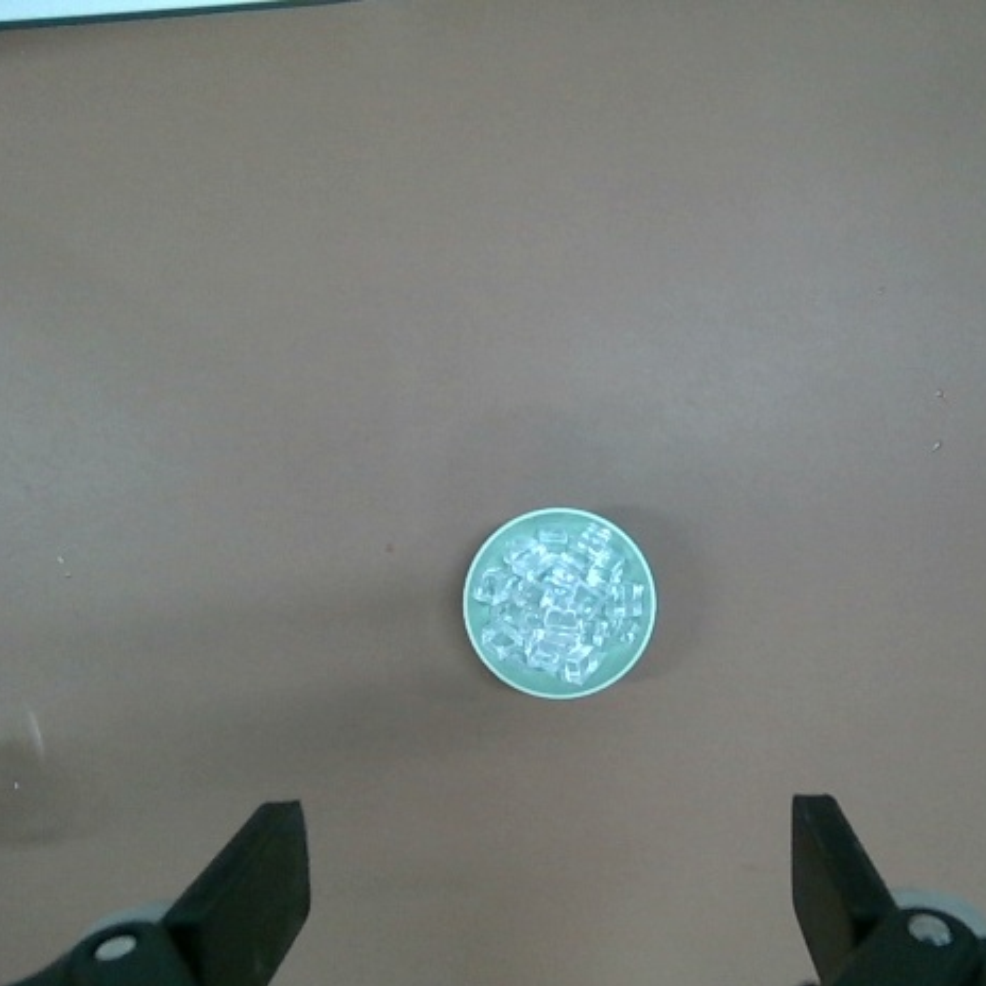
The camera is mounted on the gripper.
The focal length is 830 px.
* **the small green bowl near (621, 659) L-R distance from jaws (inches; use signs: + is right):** 1.1
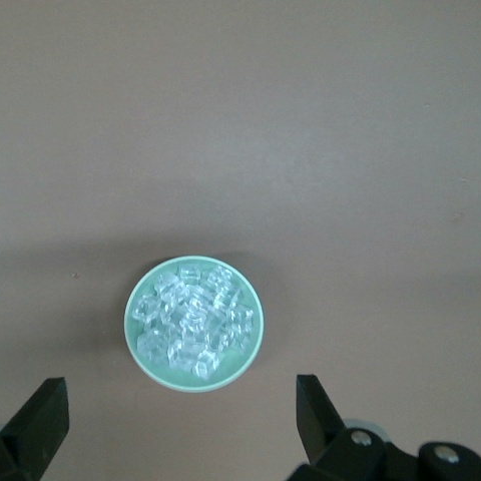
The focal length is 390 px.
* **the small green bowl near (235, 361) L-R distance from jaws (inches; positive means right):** 1.6
